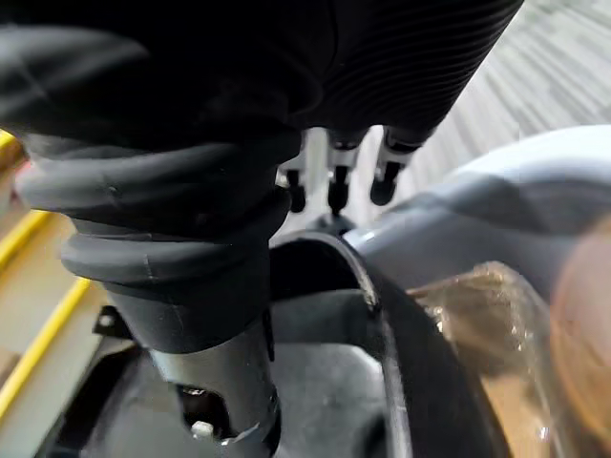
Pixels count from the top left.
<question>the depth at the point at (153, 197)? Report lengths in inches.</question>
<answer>2 inches</answer>
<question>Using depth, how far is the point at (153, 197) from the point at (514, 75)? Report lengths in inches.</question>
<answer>44 inches</answer>
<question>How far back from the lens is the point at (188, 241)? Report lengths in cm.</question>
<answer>6 centimeters</answer>
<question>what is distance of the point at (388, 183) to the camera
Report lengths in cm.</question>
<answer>18 centimeters</answer>
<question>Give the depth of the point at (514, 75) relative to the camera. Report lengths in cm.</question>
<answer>83 centimeters</answer>
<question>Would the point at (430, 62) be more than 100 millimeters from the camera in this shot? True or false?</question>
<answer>False</answer>
